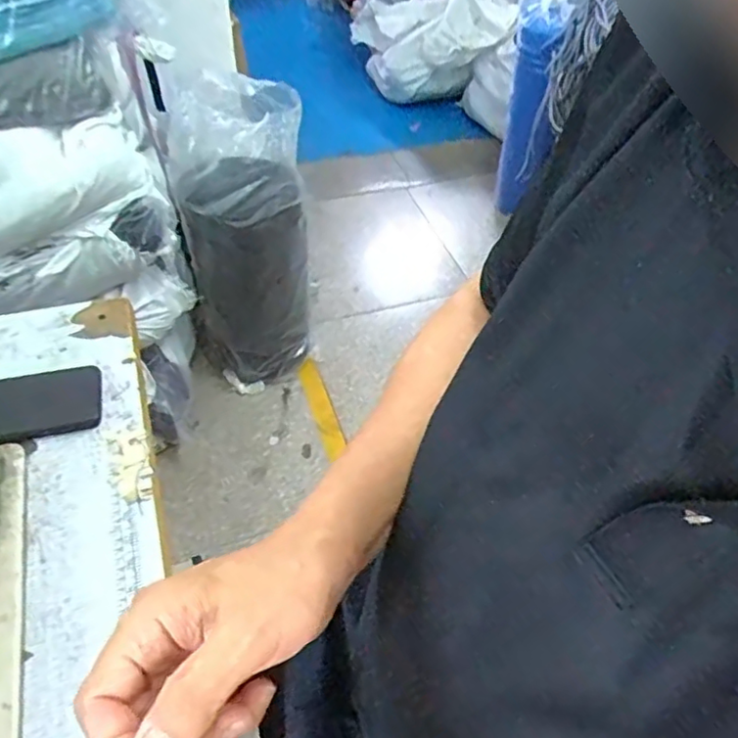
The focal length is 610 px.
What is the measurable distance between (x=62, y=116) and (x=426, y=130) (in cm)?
185.4

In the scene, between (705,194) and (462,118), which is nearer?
(705,194)

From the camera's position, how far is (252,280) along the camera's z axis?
151.1 cm

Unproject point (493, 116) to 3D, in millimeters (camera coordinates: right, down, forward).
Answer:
(554, -1118, 2691)

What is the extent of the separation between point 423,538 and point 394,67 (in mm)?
2638

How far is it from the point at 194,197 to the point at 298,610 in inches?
48.13

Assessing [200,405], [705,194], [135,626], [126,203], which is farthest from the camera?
[200,405]

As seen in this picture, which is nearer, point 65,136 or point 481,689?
point 481,689

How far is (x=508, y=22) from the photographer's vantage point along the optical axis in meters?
2.306

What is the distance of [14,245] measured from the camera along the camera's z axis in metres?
1.162

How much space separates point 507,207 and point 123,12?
117.0 centimetres

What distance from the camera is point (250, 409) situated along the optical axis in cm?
165.8

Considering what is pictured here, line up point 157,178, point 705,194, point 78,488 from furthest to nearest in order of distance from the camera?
point 157,178 > point 78,488 > point 705,194

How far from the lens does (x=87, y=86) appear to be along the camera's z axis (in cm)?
107.9

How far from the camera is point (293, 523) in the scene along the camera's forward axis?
311mm

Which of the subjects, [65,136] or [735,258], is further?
[65,136]

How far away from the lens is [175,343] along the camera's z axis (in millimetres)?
1499

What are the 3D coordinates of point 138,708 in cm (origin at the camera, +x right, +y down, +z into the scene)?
(-9.9, 14.6, 26.1)

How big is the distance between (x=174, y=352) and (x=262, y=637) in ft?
4.403

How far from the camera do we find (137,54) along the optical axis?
3.811 ft

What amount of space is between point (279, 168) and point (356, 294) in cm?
76.6

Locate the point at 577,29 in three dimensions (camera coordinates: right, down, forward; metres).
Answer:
(0.520, -0.845, 1.511)

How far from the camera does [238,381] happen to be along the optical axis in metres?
1.676
